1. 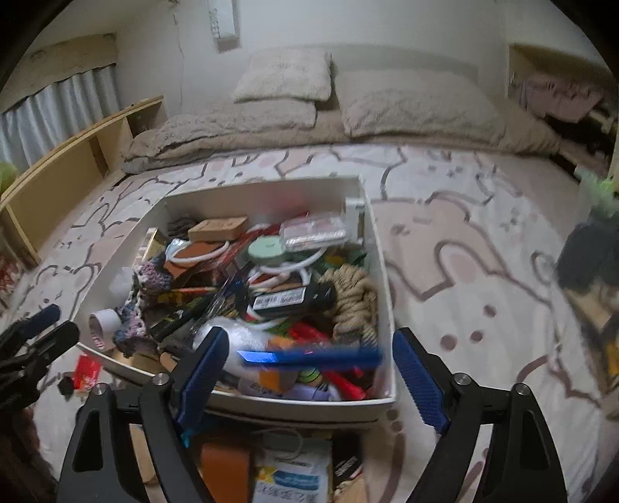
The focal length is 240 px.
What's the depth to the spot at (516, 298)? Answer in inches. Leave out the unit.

9.6

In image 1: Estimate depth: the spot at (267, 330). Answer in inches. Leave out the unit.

7.6

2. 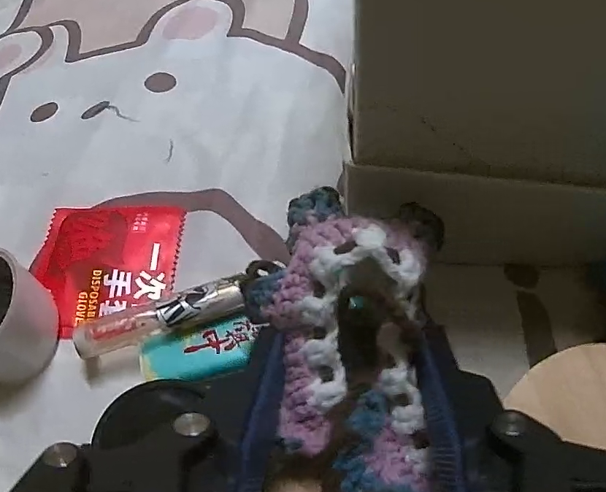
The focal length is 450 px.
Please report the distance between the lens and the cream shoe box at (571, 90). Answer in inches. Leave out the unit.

3.8

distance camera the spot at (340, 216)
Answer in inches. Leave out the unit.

4.9

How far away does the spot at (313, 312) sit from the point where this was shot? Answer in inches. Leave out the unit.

4.2

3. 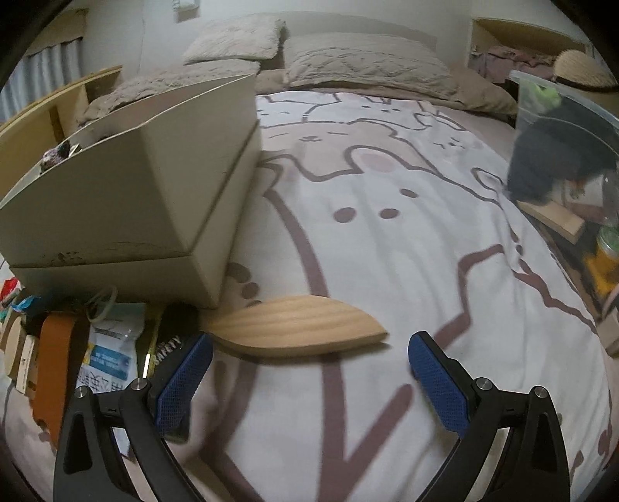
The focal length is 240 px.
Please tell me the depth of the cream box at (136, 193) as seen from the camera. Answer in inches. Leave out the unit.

3.1

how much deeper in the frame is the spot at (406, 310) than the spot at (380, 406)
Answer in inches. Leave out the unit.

1.4

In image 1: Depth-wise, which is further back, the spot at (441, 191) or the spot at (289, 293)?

spot at (441, 191)

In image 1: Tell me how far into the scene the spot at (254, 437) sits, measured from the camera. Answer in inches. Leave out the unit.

6.7

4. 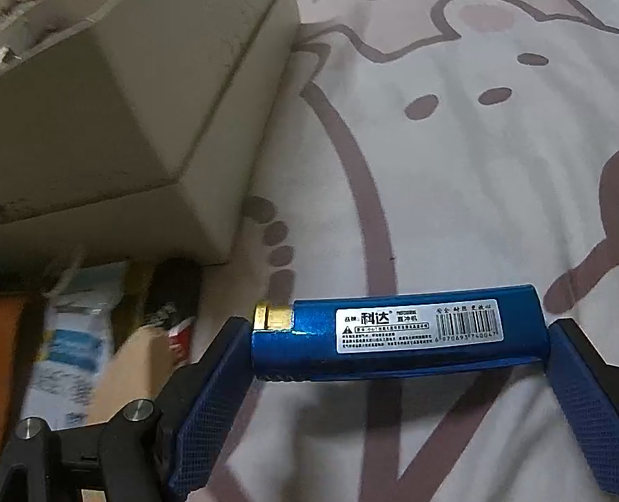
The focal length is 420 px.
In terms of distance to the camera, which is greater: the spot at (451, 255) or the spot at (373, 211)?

spot at (373, 211)

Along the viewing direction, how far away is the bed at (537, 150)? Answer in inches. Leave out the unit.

6.6

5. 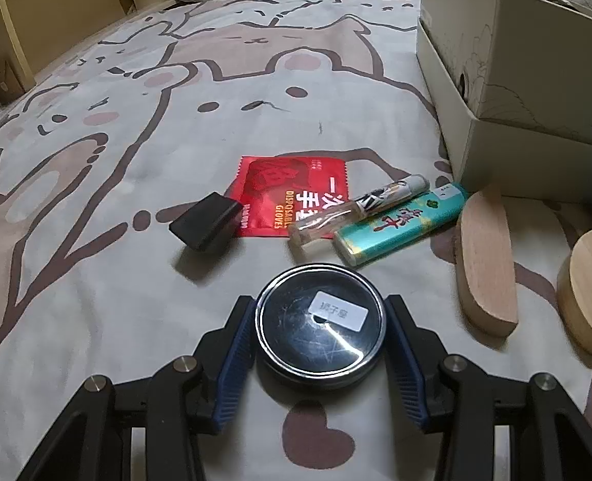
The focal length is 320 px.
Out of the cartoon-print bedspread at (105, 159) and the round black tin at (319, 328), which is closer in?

round black tin

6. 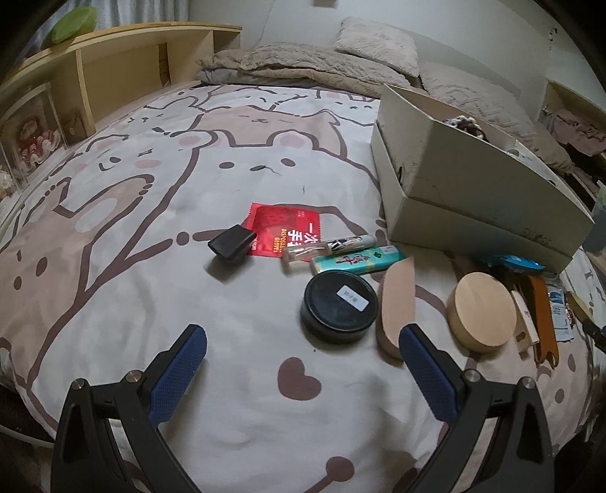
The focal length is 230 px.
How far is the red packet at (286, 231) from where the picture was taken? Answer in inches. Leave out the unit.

7.6

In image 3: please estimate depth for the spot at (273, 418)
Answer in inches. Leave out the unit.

3.9

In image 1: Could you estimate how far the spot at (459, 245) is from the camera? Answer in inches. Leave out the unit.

13.2

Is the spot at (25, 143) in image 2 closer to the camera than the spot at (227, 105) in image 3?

no

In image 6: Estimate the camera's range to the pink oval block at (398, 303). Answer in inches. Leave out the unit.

5.7

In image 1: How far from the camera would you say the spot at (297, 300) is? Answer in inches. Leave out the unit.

7.1

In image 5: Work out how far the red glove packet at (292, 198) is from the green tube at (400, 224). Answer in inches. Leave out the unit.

2.3

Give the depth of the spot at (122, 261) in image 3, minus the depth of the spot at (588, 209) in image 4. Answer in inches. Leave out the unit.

-1.3

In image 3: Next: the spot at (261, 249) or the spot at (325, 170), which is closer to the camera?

spot at (261, 249)

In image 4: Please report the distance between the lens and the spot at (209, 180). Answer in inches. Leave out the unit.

6.9

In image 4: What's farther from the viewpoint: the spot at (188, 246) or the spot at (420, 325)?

spot at (188, 246)

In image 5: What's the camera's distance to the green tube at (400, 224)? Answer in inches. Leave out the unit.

5.7

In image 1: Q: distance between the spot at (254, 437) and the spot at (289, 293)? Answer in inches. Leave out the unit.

5.4

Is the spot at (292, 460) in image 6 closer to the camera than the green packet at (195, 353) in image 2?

yes

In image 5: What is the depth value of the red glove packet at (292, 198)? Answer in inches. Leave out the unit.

6.6

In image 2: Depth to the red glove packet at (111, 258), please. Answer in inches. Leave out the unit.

6.6

